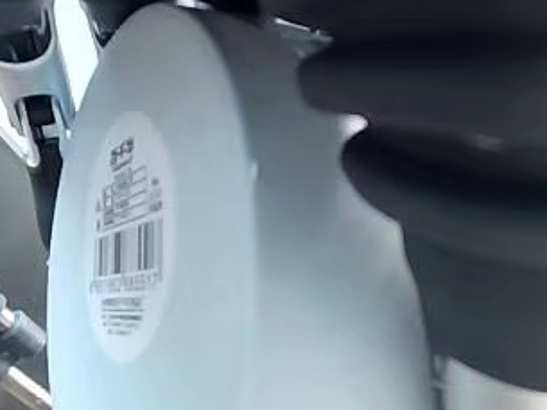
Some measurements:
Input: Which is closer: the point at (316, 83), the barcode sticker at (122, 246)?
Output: the point at (316, 83)
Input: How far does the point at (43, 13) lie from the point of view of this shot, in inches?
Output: 4.6 inches
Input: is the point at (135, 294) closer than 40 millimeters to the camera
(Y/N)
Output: N
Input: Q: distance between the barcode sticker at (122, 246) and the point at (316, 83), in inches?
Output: 1.8 inches
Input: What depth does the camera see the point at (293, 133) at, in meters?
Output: 0.070 meters
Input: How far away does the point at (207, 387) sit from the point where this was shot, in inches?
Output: 2.8 inches
